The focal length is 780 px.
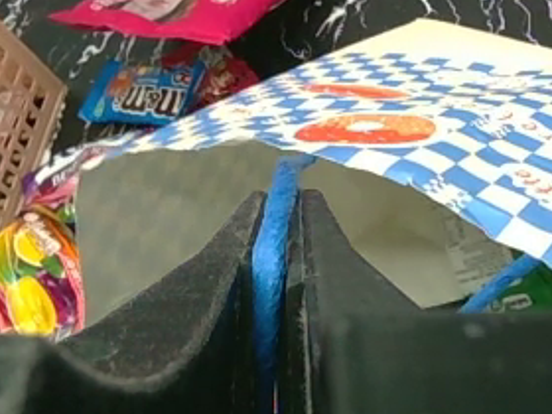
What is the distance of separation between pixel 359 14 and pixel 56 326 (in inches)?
13.71

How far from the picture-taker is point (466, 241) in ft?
1.580

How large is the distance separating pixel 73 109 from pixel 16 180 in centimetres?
8.8

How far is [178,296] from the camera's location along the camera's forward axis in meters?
0.094

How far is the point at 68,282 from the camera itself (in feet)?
1.813

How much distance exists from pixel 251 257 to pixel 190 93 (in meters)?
0.549

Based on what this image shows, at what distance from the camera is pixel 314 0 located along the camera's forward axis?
685 millimetres

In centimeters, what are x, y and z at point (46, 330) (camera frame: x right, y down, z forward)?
(-15.4, 8.1, 54.2)

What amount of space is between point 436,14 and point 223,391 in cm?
58.3

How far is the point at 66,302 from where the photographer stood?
1.788 feet

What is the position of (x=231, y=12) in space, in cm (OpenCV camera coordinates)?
(-3.3, -14.5, 56.8)

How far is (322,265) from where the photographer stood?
0.342 ft

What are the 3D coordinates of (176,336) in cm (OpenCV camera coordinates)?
(-1.0, 1.3, 8.2)

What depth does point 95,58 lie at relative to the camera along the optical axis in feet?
2.489

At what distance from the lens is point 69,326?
1.754 ft

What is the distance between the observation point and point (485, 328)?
35mm
